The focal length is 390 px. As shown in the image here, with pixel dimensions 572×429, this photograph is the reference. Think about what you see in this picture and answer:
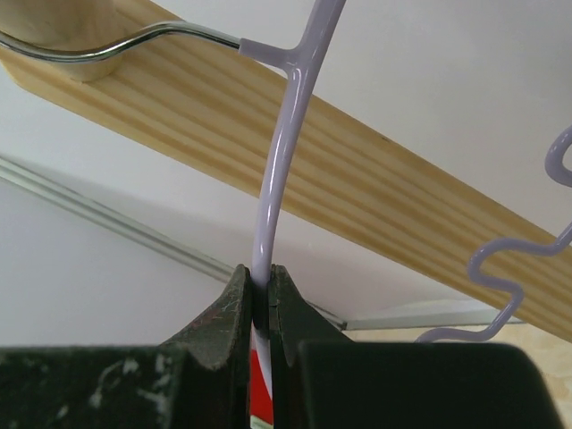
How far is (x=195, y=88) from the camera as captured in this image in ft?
0.460

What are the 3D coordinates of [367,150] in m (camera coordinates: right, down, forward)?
(0.034, -0.027, 0.164)

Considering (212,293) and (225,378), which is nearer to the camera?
(225,378)

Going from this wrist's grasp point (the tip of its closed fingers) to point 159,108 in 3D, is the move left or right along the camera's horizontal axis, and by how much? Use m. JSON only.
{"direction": "left", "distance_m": 0.038}

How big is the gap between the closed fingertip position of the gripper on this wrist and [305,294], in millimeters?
729

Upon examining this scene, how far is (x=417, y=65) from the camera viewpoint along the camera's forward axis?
11.79 inches

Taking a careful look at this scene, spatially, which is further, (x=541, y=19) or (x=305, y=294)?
(x=305, y=294)

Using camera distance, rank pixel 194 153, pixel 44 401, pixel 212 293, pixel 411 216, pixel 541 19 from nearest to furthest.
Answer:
pixel 44 401 → pixel 194 153 → pixel 411 216 → pixel 541 19 → pixel 212 293

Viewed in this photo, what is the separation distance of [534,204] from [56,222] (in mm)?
762

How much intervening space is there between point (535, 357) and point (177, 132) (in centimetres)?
55.3

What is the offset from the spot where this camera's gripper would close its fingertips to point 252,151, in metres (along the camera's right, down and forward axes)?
(-0.005, -0.046, 0.002)

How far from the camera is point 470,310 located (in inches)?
24.23

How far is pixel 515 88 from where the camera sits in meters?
0.292

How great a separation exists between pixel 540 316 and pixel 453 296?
45.9 cm

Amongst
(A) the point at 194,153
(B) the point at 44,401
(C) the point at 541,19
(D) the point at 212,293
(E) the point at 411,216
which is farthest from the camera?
(D) the point at 212,293

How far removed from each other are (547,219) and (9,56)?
0.461 meters

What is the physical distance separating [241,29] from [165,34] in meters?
0.205

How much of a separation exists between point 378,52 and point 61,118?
17.07 inches

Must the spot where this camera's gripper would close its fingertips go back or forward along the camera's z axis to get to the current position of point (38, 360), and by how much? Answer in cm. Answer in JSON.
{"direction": "back", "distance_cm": 11.7}

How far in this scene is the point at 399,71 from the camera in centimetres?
30.9

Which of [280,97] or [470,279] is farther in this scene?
[470,279]

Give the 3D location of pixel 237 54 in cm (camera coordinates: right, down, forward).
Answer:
(-1.8, -5.9, 14.2)

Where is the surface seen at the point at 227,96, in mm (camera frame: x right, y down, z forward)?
(-22, -44, 144)

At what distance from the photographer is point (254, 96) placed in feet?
0.480

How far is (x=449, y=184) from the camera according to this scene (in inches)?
6.99

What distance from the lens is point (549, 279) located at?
204 mm

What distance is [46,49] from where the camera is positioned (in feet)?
0.348
